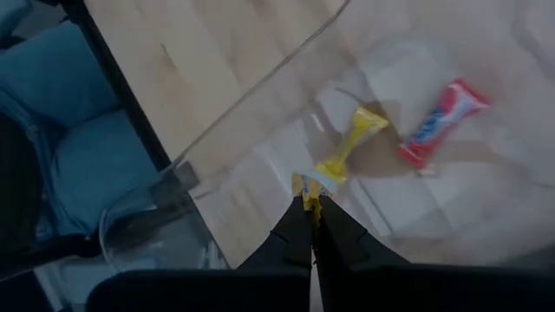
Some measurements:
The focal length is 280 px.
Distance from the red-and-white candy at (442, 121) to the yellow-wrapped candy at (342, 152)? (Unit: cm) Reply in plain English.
As the crow flies, the yellow-wrapped candy at (342, 152) to the red-and-white candy at (442, 121) is 6.9 centimetres.

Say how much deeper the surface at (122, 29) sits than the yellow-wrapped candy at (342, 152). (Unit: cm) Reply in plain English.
The extra depth of the surface at (122, 29) over the yellow-wrapped candy at (342, 152) is 7.0 centimetres.

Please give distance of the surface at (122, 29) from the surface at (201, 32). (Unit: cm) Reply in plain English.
The estimated distance from the surface at (201, 32) to the surface at (122, 29) is 9.3 centimetres.

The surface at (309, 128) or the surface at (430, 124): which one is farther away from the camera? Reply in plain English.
Comparing the surface at (309, 128) with the surface at (430, 124), the object at greater depth is the surface at (309, 128).

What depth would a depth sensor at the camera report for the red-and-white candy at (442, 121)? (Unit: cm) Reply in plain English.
Judging by eye, the red-and-white candy at (442, 121) is 18.7 centimetres from the camera.

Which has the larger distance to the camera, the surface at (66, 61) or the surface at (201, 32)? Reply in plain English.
Between the surface at (66, 61) and the surface at (201, 32), the object deeper in the scene is the surface at (66, 61).

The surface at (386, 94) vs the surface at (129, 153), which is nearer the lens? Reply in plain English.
In the comparison between the surface at (386, 94) and the surface at (129, 153), the closer to the camera is the surface at (386, 94).

